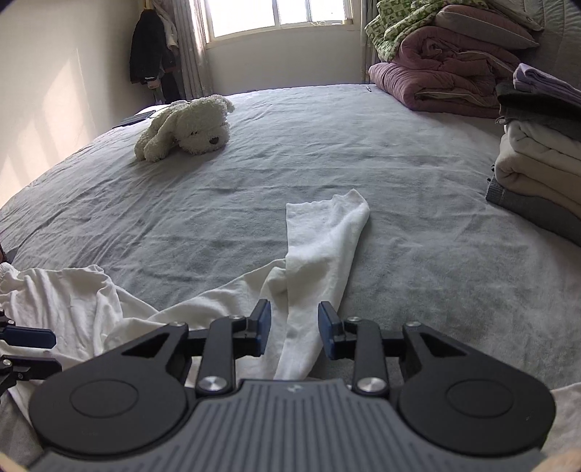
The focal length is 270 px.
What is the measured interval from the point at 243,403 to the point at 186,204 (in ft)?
1.13

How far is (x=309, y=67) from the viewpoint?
198.8cm

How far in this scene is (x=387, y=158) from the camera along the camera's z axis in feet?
1.33

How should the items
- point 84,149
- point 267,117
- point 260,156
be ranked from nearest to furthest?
point 260,156 → point 267,117 → point 84,149

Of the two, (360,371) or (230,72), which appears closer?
(360,371)

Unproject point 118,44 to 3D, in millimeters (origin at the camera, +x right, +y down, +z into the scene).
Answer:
(-1551, -1745, 1533)

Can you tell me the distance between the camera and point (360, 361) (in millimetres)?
68

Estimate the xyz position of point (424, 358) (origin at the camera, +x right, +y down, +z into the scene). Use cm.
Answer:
(3.5, 3.2, 6.1)

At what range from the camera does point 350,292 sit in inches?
7.93

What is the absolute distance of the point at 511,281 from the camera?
182mm

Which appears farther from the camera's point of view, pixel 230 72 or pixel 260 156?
pixel 230 72

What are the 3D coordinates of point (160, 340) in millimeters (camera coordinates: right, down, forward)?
(-45, 33, 79)

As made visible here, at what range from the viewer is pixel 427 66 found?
25.45 inches

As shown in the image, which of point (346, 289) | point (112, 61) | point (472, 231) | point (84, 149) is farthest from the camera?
point (112, 61)

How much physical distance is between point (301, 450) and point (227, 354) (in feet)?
0.13

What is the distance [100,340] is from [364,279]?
0.716 feet

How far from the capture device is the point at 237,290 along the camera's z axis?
0.694 feet

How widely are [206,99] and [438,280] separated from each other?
1.756 feet

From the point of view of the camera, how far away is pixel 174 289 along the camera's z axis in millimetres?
226

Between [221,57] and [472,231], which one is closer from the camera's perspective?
[472,231]

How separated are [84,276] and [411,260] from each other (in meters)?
0.33

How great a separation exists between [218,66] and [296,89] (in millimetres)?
1408

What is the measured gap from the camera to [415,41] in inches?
24.04
